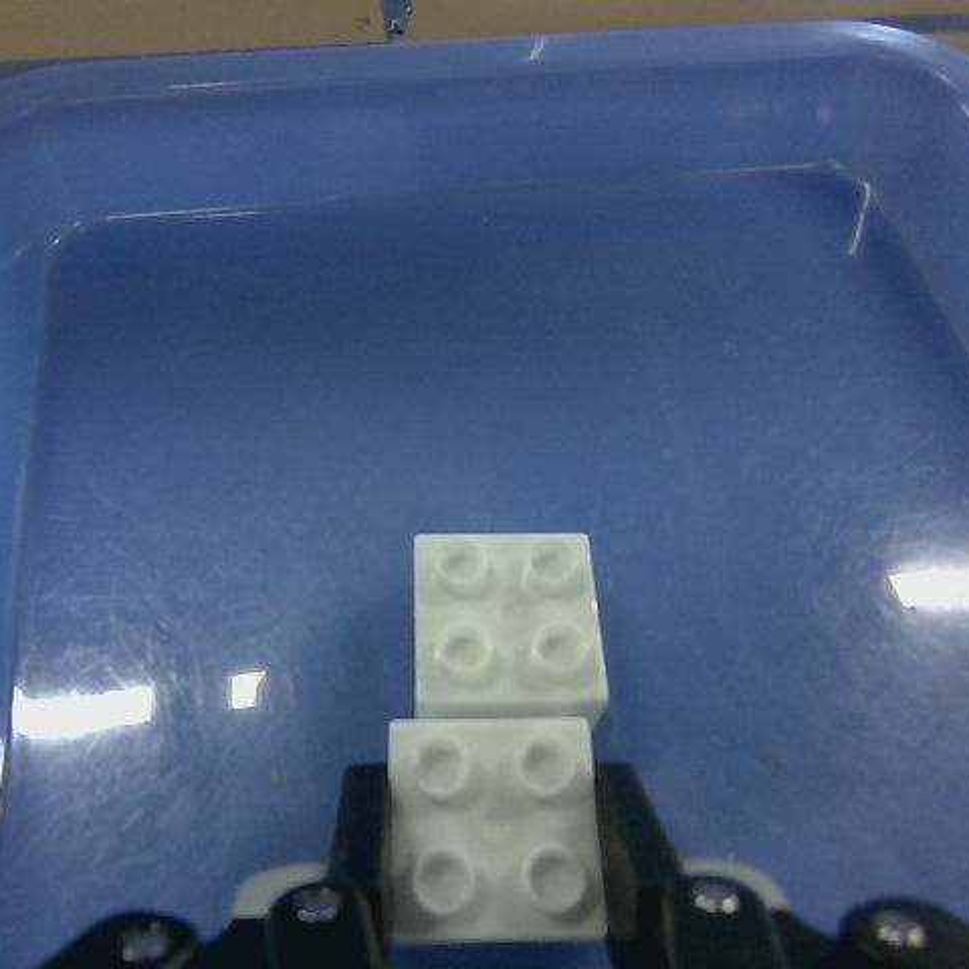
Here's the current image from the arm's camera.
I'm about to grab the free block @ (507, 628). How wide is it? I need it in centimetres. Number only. 3.2
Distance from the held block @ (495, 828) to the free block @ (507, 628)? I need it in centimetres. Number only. 3.4
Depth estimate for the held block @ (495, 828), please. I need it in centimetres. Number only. 14.1
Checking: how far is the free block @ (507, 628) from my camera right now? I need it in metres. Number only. 0.162
